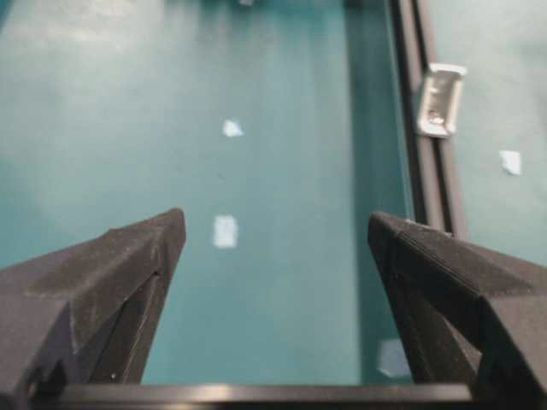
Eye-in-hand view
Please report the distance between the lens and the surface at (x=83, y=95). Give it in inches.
About 13.1 inches.
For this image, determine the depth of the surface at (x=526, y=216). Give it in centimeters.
That's 32.3 centimeters.
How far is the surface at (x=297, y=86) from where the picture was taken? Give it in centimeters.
Around 35.6 centimeters.
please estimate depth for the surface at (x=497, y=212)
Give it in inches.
Close to 12.7 inches.
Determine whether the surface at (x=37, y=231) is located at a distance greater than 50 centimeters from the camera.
no
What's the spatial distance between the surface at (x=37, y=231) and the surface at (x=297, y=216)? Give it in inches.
~5.4 inches
